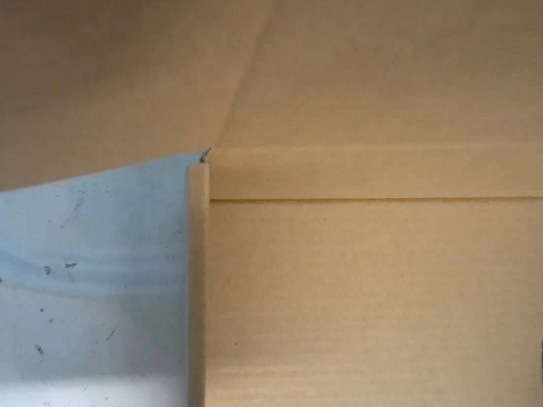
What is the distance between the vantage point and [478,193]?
157 mm

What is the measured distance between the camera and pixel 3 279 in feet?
0.355

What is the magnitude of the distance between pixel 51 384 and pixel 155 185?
8.5 centimetres

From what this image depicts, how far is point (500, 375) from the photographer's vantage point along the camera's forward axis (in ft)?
0.513

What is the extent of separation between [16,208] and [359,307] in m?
0.144

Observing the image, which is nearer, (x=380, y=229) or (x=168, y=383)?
(x=168, y=383)

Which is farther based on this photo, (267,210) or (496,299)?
(496,299)

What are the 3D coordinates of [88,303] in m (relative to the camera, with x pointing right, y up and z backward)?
(-0.073, -0.037, -0.117)

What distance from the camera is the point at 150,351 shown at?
12.2 centimetres

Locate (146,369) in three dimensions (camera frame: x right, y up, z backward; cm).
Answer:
(-5.0, -6.3, -12.0)

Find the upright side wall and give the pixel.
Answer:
[196,280]

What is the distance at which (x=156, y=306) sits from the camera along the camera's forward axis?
0.410ft

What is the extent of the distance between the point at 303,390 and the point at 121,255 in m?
0.090

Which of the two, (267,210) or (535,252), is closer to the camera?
(267,210)

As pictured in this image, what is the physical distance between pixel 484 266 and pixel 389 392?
64 mm

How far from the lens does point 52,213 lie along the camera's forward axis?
0.118 meters

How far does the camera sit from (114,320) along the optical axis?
119 mm

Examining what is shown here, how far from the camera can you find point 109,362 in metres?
0.116
